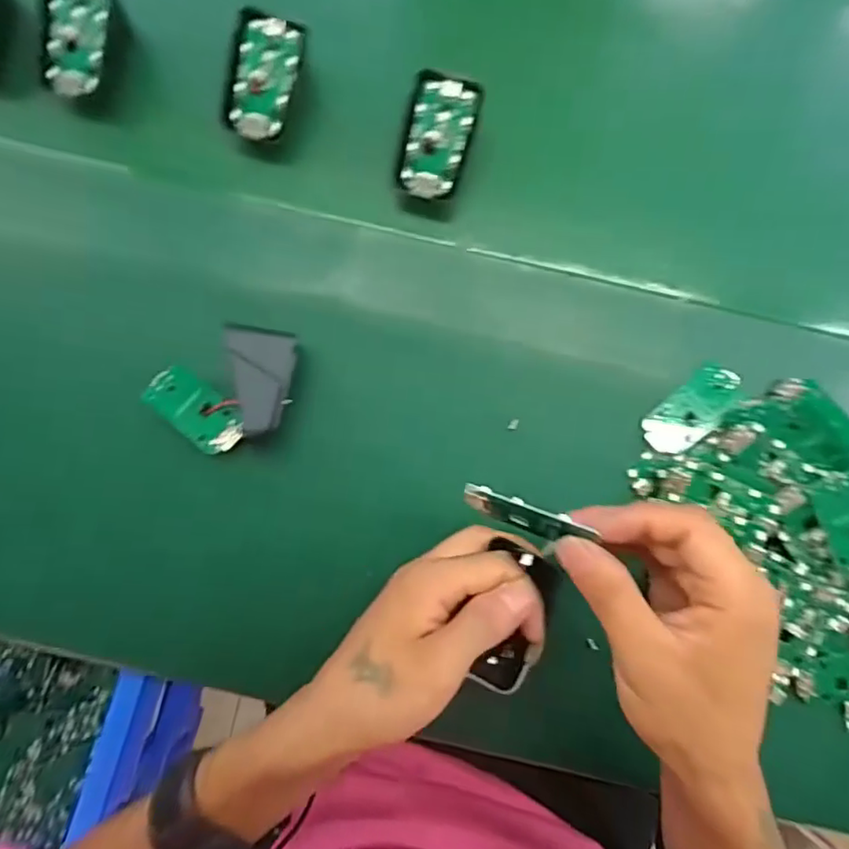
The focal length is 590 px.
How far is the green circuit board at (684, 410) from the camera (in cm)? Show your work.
Endpoints: (648, 448), (735, 373)
Physical span ≈ 7.0 cm
Span in the image = √((735 − 648)² + (448 − 373)²) = 115 px
Distance from the camera = focal length × physical span / span in the image = 590 × 7.0 / 115 = 35.9 cm
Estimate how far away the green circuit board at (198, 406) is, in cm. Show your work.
Endpoints: (155, 375), (238, 443)
Physical span ≈ 6.4 cm
Span in the image = √((238 − 155)² + (443 − 375)²) = 107 px
Distance from the camera = focal length × physical span / span in the image = 590 × 6.4 / 107 = 35.3 cm
